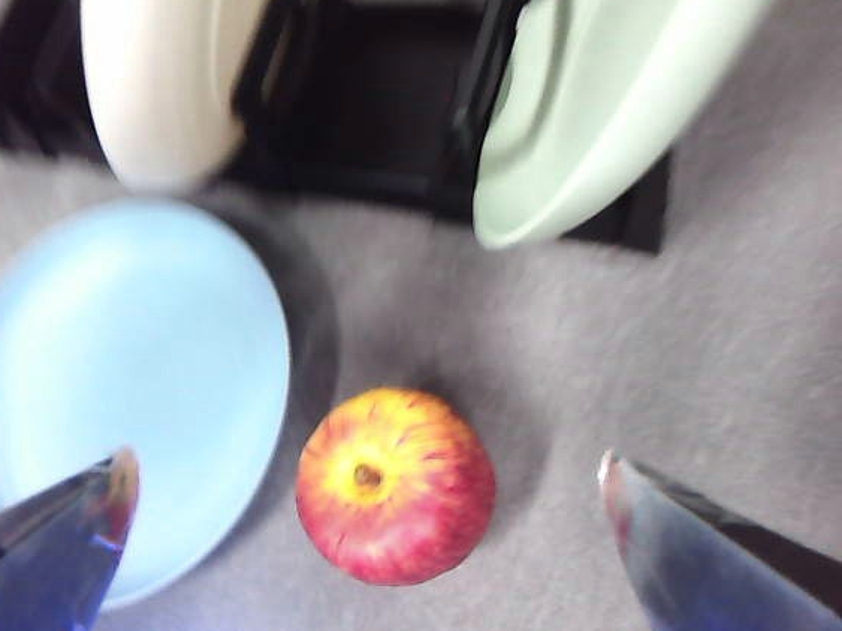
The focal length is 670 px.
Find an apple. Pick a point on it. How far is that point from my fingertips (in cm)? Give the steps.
Where the fingertips would meet: at (374, 468), depth: about 13.4 cm
Apple: at (395, 474), depth: about 23.0 cm
Ahead = object depth - fingertip depth = 23.0 - 13.4 = 9.6 cm
Right of the fingertips: about 0.7 cm
Down from the fingertips: about 2.1 cm
Total distance = sqrt(ahead^2 + right^2 + down^2) = sqrt(9.6^2 + 0.7^2 + 2.1^2) = 9.9 cm
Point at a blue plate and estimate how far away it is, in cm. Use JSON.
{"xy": [132, 332], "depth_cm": 35.9}
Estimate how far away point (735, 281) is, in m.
0.272
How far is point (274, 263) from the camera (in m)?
0.348
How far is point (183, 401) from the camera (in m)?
0.335
